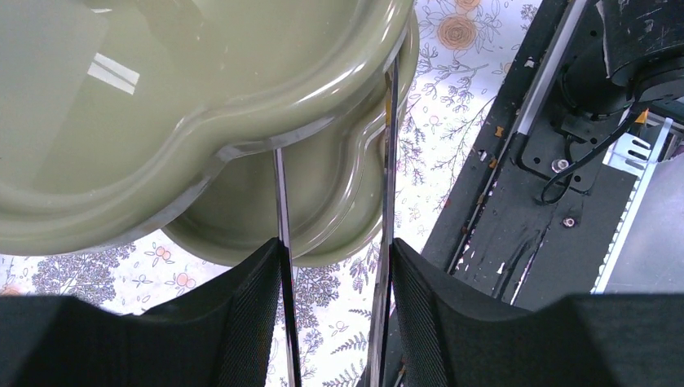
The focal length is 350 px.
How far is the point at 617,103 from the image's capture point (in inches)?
11.81

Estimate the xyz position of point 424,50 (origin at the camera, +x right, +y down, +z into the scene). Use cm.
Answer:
(8.5, -14.7, 36.1)

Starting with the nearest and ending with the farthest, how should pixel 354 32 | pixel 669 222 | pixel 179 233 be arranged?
pixel 354 32 < pixel 179 233 < pixel 669 222

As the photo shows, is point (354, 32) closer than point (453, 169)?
Yes

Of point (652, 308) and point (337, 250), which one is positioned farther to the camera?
point (337, 250)

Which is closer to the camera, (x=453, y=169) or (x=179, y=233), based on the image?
(x=179, y=233)

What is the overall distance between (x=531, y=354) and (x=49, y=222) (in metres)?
0.122

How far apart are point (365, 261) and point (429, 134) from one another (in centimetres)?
14.0

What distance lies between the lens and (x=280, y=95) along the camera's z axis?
0.100m

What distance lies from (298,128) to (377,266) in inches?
9.90

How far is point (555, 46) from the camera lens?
35.0 centimetres

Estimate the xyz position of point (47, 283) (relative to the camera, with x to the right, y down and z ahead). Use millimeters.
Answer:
(-300, 92, 353)

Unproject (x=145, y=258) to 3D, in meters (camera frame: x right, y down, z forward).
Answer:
(-0.198, 0.066, 0.350)

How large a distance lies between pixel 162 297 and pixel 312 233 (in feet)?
0.741

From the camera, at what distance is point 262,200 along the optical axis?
0.214 meters

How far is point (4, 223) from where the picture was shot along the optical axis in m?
0.100

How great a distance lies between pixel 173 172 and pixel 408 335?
0.084 m

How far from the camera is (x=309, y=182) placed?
216mm

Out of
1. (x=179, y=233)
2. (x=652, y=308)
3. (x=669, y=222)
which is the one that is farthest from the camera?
(x=669, y=222)

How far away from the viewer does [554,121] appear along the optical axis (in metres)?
0.334

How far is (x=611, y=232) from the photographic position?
322mm

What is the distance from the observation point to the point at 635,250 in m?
0.321

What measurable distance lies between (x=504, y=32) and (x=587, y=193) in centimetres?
18.1
